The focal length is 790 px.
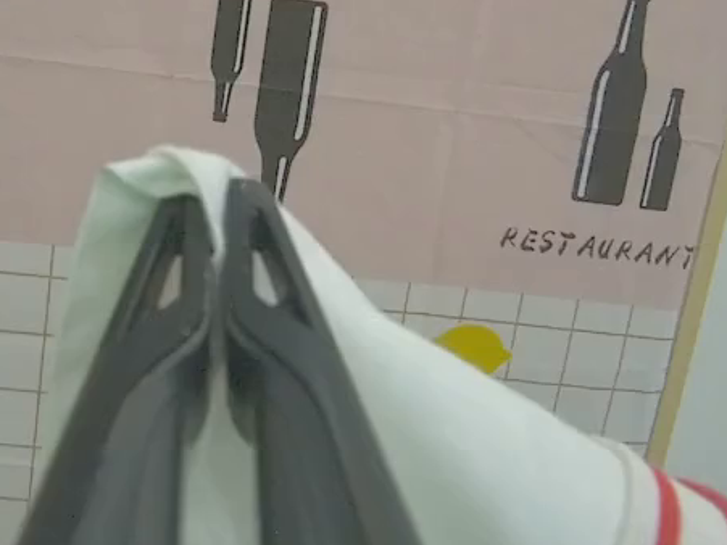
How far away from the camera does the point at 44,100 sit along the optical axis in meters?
0.56

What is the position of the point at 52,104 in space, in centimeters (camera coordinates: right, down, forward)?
(-23.6, -12.8, 56.5)

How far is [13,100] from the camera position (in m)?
0.56

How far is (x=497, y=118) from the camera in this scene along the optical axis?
673mm

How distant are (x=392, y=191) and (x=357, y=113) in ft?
0.24

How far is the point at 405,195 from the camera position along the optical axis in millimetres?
671

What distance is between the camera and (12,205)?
0.58 meters

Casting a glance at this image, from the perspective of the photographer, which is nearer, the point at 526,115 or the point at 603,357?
the point at 526,115

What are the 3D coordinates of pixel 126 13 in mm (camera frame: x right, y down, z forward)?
(-176, -196, 560)

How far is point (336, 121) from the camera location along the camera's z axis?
2.084ft

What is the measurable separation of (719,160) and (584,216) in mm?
127

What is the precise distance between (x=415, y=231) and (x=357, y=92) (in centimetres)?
12.8

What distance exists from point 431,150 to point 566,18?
15.2 centimetres

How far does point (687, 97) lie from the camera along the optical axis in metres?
0.71

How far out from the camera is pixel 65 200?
59.1 centimetres
